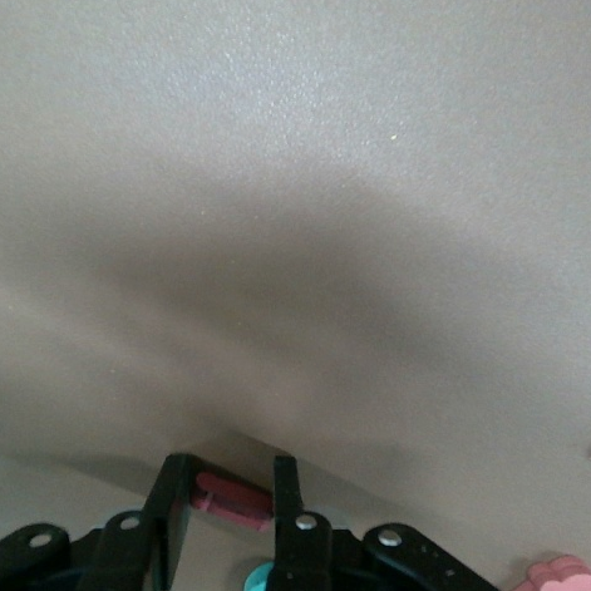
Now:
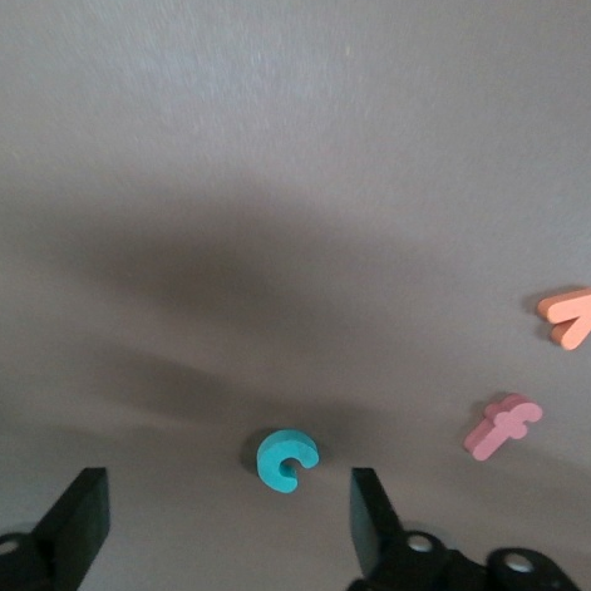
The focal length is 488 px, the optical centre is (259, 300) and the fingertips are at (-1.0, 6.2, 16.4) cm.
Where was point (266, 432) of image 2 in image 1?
[257, 561]
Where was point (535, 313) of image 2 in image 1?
out of view
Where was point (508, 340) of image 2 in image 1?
[569, 491]
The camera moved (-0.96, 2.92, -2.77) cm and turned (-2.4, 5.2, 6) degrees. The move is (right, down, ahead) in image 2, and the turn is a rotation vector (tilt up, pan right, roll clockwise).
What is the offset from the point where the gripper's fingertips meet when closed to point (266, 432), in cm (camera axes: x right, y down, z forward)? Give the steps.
Match in image 1: (257, 561)
Lens distortion: small
With the camera's turn undone = (257, 561) rotated by (2.4, -5.2, -6) degrees = (239, 537)
Disparity in y = 537 - 432 = 105 px
Pixels from centre = 537 - 300 = 237 px
Depth = (focal length * move down - pixels from centre * move ahead) / disparity = (488 * 2.92 - 237 * (-2.77)) / 105 = (1424.96 - (-656.49)) / 105 = 2081.45 / 105 = 19.8 cm
Right of the camera = (x - centre x) * depth / focal length = (266 - 259) * 19.8 / 488 = 0.3 cm
Down from the camera = (y - centre y) * depth / focal length = (432 - 300) * 19.8 / 488 = 5.4 cm
Offset = (right, down, depth) - fingertips = (0.3, 5.4, 19.8) - (-1.0, 6.2, 16.4) = (1.3, -0.8, 3.4) cm
If I closed now, would that point be between the fingertips? no
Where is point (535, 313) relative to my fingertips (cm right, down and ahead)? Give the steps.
Match in image 1: out of view, so can't triangulate
Depth: about 19.1 cm
Right of the camera = (x - centre x) * depth / focal length = (535 - 259) * 19.1 / 488 = 10.8 cm
Down from the camera = (y - centre y) * depth / focal length = (313 - 300) * 19.1 / 488 = 0.5 cm
Offset = (right, down, depth) - fingertips = (10.8, 0.5, 19.1) - (-1.0, 6.2, 16.4) = (11.8, -5.7, 2.7) cm
If I closed now, would that point be between the fingertips? no
